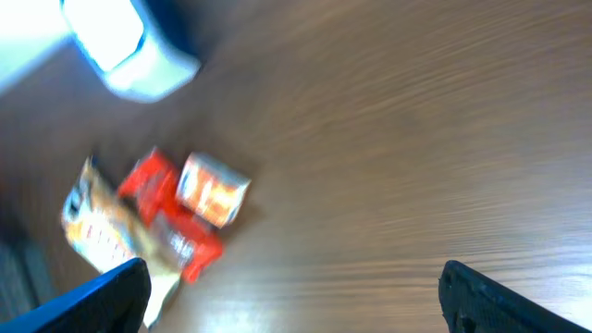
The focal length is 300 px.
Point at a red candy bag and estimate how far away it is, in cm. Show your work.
Position in the image: (194, 246)
Opposite edges: (136, 166), (209, 264)
Span in pixels = sqrt((209 - 136)^2 + (264 - 166)^2) = 122 px
Real span: about 14.5 cm
Depth = focal length * real span / span in pixels = 300 * 14.5 / 122 = 35.7 cm
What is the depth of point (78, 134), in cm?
46.4
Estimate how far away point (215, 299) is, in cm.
39.2
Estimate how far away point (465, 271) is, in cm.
8.3
